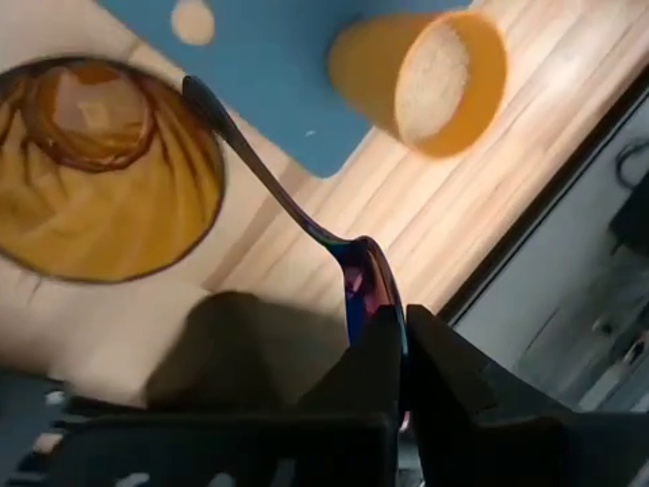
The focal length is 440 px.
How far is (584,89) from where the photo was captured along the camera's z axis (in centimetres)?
43.5

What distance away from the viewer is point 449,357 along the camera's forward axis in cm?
7.4

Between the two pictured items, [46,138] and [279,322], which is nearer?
[46,138]

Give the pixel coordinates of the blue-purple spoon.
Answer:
[272,183]

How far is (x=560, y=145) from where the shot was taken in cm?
45.9

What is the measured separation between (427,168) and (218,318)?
21.8cm

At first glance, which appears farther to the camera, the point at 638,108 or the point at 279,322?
the point at 638,108

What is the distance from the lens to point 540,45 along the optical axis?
1.248 ft

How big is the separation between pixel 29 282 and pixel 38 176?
0.229 ft

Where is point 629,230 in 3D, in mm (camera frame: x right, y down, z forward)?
(1580, -67, 2133)

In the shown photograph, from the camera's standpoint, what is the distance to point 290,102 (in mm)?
303

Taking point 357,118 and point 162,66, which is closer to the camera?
point 162,66

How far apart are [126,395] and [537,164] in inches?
17.65

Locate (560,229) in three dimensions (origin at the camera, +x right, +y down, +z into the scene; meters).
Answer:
(1.142, -0.069, 2.026)

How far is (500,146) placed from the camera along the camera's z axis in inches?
16.48

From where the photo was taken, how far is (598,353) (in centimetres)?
276.1

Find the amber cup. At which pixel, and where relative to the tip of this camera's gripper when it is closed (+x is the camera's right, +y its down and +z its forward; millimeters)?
(76, 171), offset (-164, -62, 162)

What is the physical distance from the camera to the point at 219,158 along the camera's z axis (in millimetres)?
303

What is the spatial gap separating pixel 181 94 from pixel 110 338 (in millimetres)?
182
